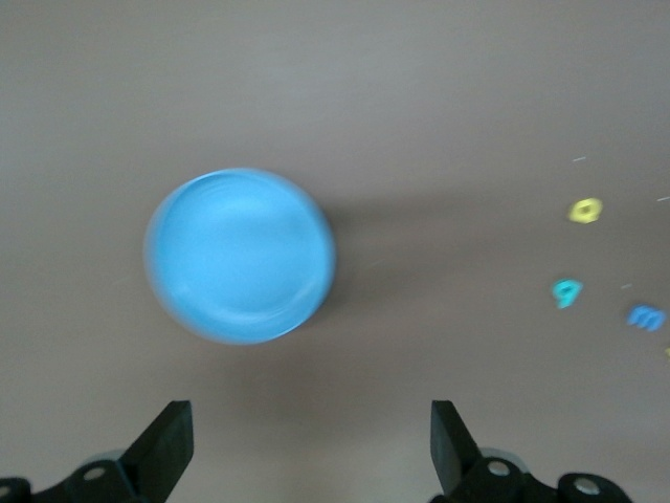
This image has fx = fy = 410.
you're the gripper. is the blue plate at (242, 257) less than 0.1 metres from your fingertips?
Nope.

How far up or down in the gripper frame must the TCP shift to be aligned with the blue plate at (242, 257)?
Up by 0.035 metres.

